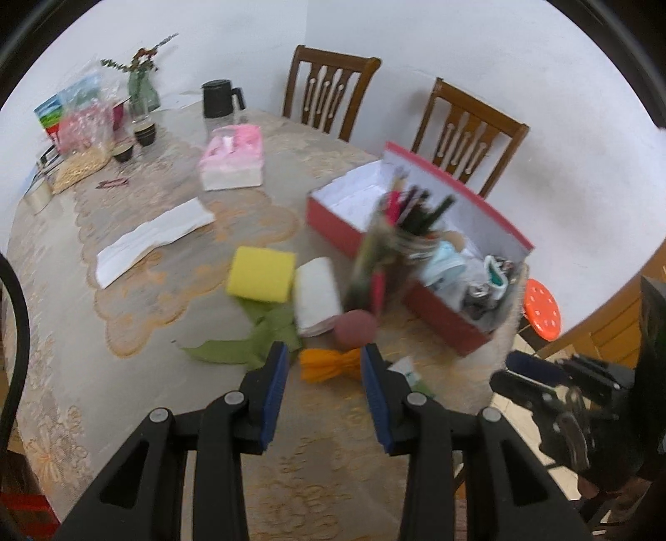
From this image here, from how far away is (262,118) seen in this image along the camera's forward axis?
563mm

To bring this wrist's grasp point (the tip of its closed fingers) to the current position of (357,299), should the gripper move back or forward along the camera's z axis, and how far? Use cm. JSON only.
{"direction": "forward", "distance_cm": 11.1}

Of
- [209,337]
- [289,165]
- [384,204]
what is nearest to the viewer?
[384,204]

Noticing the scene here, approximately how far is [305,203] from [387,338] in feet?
0.761

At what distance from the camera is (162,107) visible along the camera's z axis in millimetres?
638

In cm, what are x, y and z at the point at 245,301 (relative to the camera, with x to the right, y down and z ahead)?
(-8.4, 1.8, 26.9)

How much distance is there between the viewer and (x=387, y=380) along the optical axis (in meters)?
0.091

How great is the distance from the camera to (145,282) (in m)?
0.264

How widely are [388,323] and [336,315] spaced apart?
79 mm

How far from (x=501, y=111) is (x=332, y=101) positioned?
712 mm

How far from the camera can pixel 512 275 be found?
0.295 metres

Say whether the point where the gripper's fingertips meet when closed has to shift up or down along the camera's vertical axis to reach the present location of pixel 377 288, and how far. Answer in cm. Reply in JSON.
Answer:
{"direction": "up", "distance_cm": 3.1}

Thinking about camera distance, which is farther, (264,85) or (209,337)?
(264,85)

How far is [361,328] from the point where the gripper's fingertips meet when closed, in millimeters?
95

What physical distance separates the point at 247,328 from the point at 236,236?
0.131m

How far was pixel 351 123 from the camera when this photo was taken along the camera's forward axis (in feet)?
2.864

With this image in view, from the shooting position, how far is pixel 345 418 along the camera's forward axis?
0.706ft

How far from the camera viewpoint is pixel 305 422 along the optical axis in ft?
0.687

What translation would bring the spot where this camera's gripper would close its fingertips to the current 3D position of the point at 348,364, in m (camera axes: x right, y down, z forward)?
(0.022, 0.032, 0.074)

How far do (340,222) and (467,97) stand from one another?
0.892 m

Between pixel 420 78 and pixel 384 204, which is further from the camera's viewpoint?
pixel 420 78

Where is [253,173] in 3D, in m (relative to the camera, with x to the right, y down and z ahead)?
(-0.107, -0.173, 0.361)

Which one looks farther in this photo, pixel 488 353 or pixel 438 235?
pixel 488 353

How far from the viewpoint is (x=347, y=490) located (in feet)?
0.574

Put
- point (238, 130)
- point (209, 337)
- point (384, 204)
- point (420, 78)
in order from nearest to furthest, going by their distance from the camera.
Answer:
point (384, 204) < point (209, 337) < point (238, 130) < point (420, 78)

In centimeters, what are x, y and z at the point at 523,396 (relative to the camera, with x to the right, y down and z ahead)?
(13.4, 7.5, 11.8)

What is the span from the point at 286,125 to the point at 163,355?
0.577 meters
